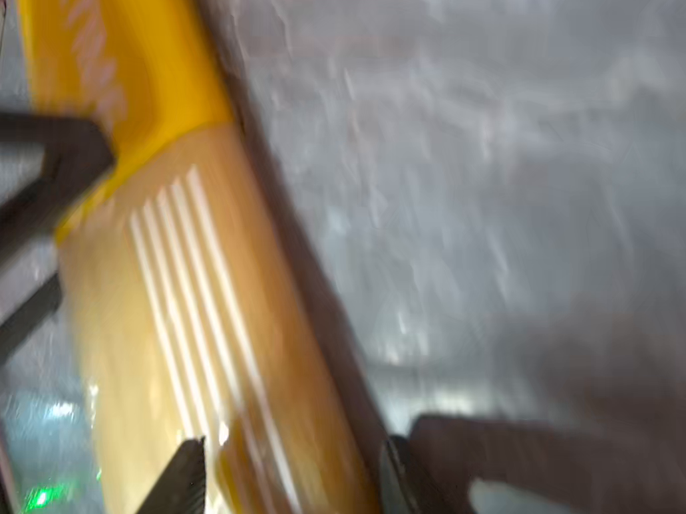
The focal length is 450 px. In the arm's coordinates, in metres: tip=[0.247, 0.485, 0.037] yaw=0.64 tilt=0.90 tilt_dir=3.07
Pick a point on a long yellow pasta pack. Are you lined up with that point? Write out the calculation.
Long yellow pasta pack: at (205, 306)
Going straight down, the gripper lands at: (280, 467)
Gap right in the image ≈ -0.021 m
Gap up in the image ≈ 0.029 m
Image right, in the arm's axes = (cos(yaw), sin(yaw)) = (cos(0.64), sin(0.64)) = (0.802, 0.597)
Image up, in the arm's axes = (-sin(yaw), cos(yaw)) = (-0.597, 0.802)
Move = gap right · image right + gap up · image up = -0.021 · (0.802, 0.597) + 0.029 · (-0.597, 0.802) = (-0.034, 0.011) m
Target = tip + move = (0.247, 0.485) + (-0.034, 0.011) = (0.213, 0.496) m
Distance to move = √((-0.034)² + 0.011²) = 0.036 m
Lined up (within 0.02 m)? 0.036 ≥ 0.02, so no
